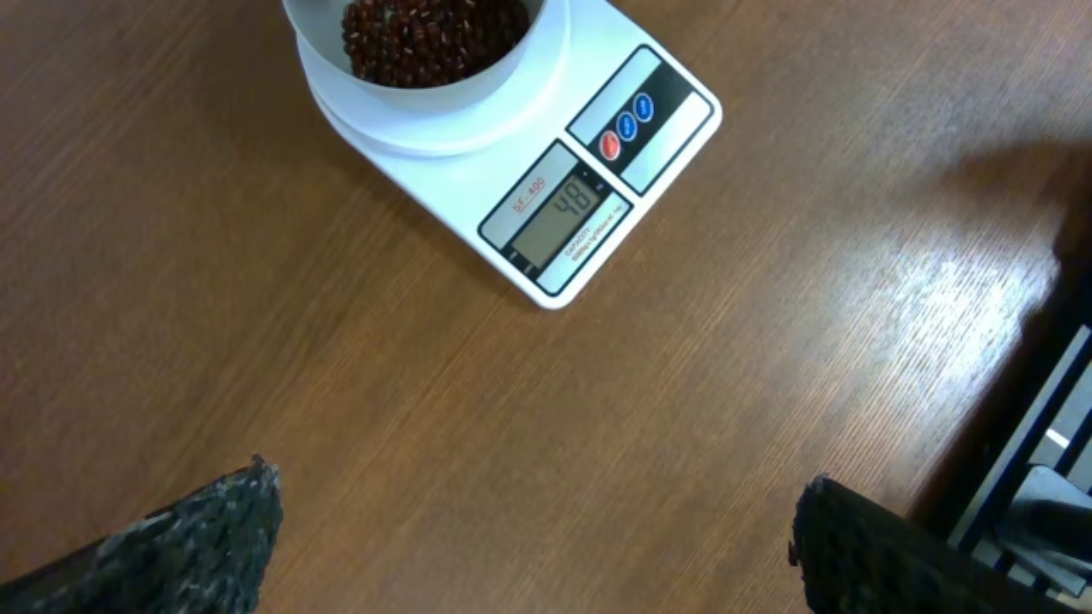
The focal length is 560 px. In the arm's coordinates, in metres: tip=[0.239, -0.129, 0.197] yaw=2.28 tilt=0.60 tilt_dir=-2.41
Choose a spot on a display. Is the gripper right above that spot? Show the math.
Display: pixel (574, 202)
Going straight down, the gripper lands at: (549, 424)
Offset right in the picture ≈ 0.012 m
Offset up in the picture ≈ 0.119 m
Picture right, in the arm's axes = (cos(yaw), sin(yaw)) = (cos(2.28), sin(2.28)) = (-0.651, 0.759)
Picture up, in the arm's axes = (-sin(yaw), cos(yaw)) = (-0.759, -0.651)
Move = offset right × picture right + offset up × picture up = 0.012 × (-0.651, 0.759) + 0.119 × (-0.759, -0.651) = (-0.098, -0.068) m
New position = tip + move = (0.239, -0.129) + (-0.098, -0.068) = (0.141, -0.197) m
Distance to move = √((-0.098)² + (-0.068)²) = 0.119 m
Lined up (within 0.02 m)? 0.119 ≥ 0.02, so no
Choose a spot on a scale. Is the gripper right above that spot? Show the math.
Scale: pixel (540, 169)
Going straight down, the gripper lands at: (549, 424)
Offset right in the picture ≈ -0.007 m
Offset up in the picture ≈ 0.135 m
Picture right, in the arm's axes = (cos(yaw), sin(yaw)) = (cos(2.28), sin(2.28)) = (-0.651, 0.759)
Picture up, in the arm's axes = (-sin(yaw), cos(yaw)) = (-0.759, -0.651)
Move = offset right × picture right + offset up × picture up = -0.007 × (-0.651, 0.759) + 0.135 × (-0.759, -0.651) = (-0.098, -0.093) m
New position = tip + move = (0.239, -0.129) + (-0.098, -0.093) = (0.141, -0.222) m
Distance to move = √((-0.098)² + (-0.093)²) = 0.135 m
Lined up (within 0.02 m)? 0.135 ≥ 0.02, so no
